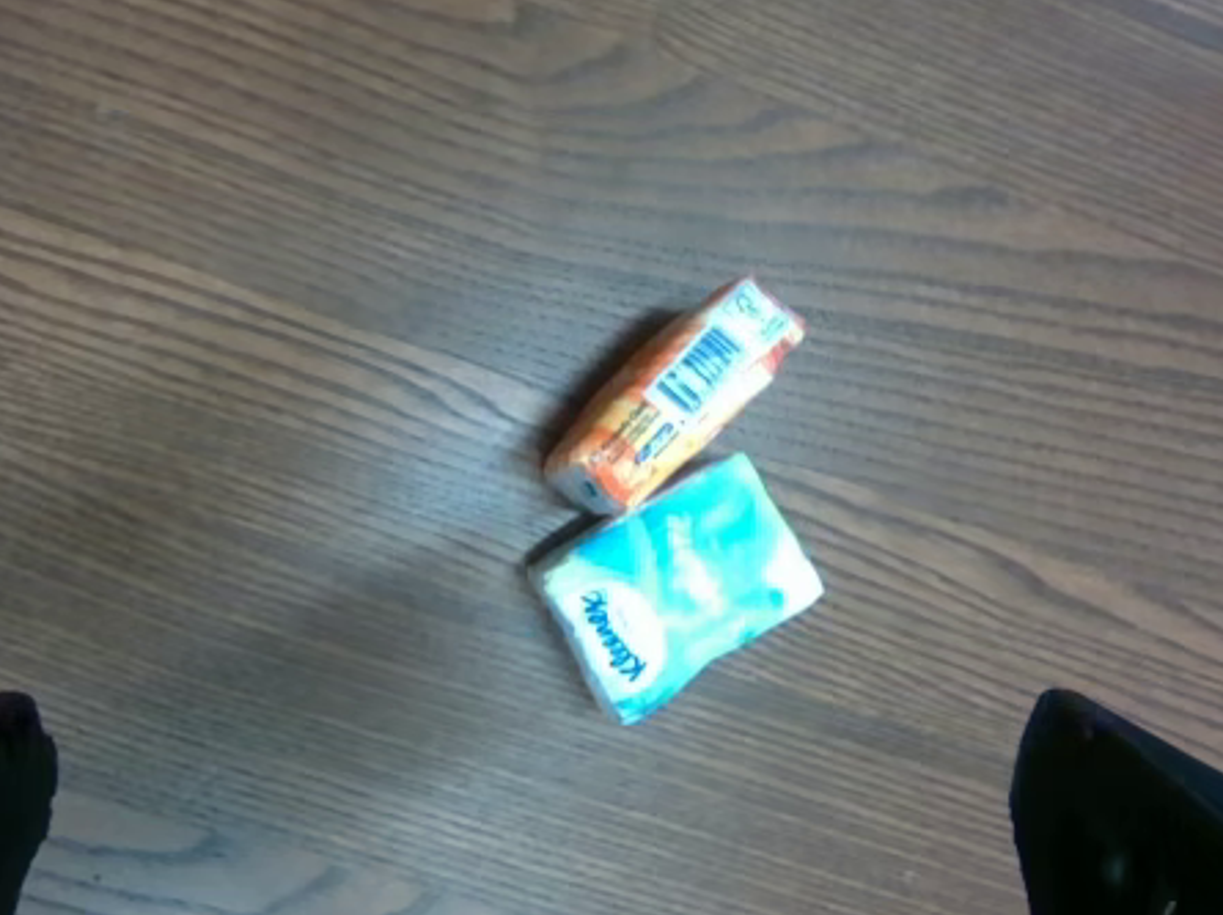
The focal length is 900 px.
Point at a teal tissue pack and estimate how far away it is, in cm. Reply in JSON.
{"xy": [685, 575], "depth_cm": 26.3}
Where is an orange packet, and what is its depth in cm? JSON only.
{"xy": [696, 372], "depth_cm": 24.7}
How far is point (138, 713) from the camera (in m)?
0.271
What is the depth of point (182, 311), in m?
0.280
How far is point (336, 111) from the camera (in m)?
0.290
